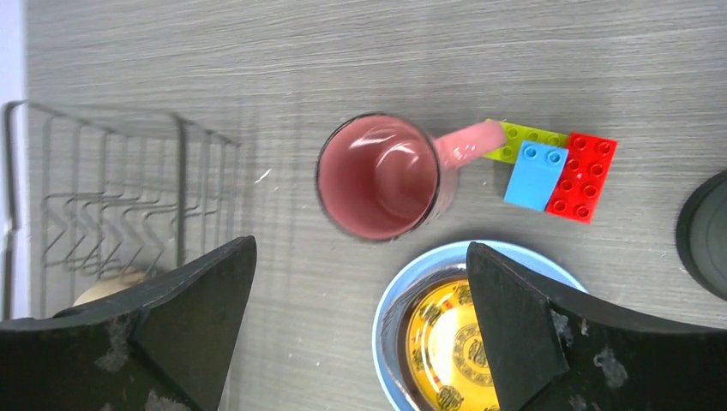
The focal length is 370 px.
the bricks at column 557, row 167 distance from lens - 26.4 cm
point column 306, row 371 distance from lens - 40.8 cm
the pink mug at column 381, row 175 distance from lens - 35.1 cm
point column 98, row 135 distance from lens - 50.3 cm
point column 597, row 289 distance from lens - 30.9 cm
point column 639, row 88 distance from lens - 29.3 cm
